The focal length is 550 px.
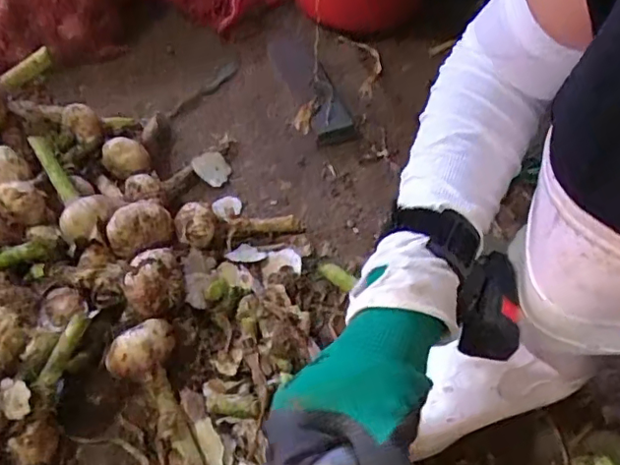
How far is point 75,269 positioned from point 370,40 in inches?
22.00

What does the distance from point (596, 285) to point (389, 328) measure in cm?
10.2

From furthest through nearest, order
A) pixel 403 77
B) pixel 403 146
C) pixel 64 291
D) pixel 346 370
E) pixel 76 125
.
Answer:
pixel 403 77
pixel 403 146
pixel 76 125
pixel 64 291
pixel 346 370

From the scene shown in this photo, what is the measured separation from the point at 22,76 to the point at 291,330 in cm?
44.3

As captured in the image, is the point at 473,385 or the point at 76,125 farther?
the point at 76,125

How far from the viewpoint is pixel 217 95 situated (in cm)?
77.0

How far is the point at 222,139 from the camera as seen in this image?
712mm

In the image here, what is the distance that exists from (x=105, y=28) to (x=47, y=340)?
0.575 meters

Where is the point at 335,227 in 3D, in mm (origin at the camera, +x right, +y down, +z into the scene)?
(30, -5, 643)

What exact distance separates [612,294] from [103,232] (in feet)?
1.527

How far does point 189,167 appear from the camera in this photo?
674 mm

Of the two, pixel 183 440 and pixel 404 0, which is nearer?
pixel 183 440

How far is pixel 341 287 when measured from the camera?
0.586 m

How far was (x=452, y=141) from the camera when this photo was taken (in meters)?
0.345

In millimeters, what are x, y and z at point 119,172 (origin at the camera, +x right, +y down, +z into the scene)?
(-226, -71, 649)

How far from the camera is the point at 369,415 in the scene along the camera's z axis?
25.7 centimetres

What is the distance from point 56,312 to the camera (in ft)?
1.688

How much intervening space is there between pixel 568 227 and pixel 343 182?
440mm

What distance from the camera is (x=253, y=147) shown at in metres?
0.719

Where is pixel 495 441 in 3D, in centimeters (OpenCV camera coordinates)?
(16.4, 18.5, 47.7)

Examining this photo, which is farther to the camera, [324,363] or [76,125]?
[76,125]

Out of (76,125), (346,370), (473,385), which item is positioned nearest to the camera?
(346,370)

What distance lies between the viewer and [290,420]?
10.30 inches
